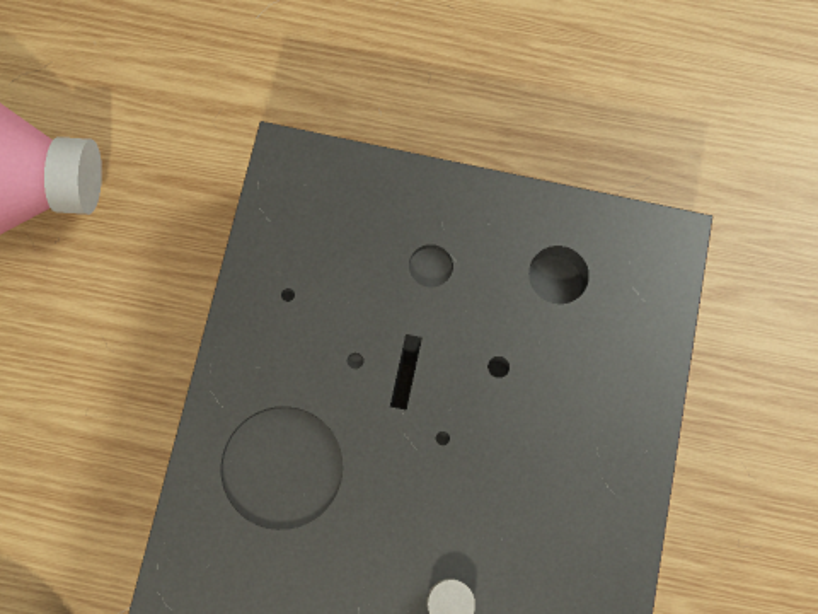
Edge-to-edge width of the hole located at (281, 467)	4.2 centimetres
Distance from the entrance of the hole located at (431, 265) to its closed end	0.5 centimetres
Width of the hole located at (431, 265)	1.6 centimetres
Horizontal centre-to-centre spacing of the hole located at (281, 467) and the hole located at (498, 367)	8.3 centimetres
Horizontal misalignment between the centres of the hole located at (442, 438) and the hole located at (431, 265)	6.2 centimetres
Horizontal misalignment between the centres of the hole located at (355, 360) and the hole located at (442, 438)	4.1 centimetres
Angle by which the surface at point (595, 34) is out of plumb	90 degrees
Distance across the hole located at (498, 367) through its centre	0.8 centimetres
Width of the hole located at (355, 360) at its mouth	0.6 centimetres
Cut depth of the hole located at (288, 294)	0.5 centimetres
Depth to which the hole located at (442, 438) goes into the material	0.5 centimetres
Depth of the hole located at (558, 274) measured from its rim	1.3 centimetres
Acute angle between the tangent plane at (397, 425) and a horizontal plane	0 degrees
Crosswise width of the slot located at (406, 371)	0.6 centimetres
